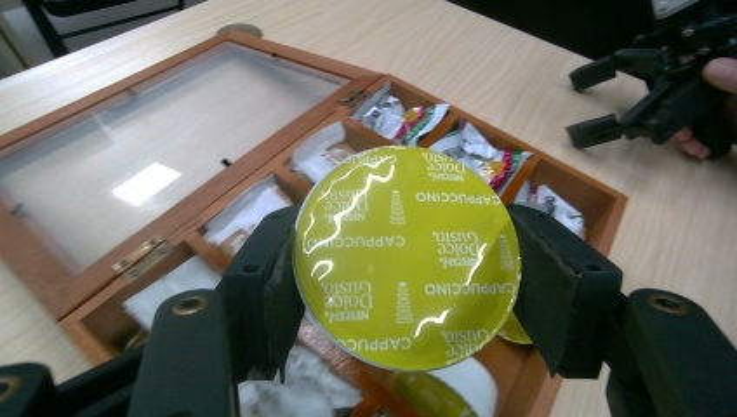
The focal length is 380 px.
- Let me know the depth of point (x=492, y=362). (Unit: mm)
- roughly 217 millimetres
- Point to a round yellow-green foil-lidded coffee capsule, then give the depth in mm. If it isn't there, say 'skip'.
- (x=405, y=256), 89 millimetres
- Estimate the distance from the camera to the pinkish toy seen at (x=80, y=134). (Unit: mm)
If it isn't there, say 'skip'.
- skip
